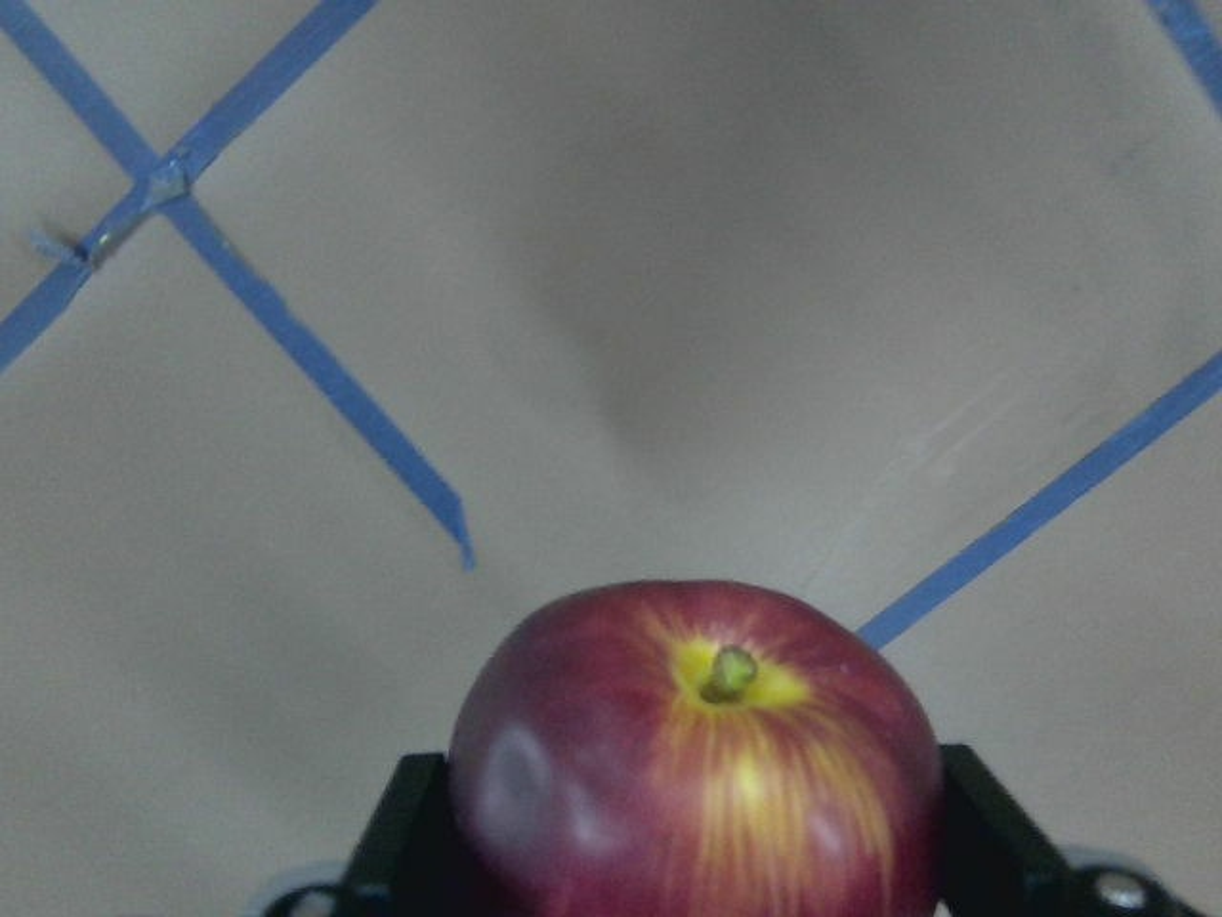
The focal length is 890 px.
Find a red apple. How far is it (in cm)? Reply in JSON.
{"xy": [676, 749], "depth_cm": 11.8}
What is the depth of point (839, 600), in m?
0.274
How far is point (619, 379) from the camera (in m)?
0.258
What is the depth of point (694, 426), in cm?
26.2
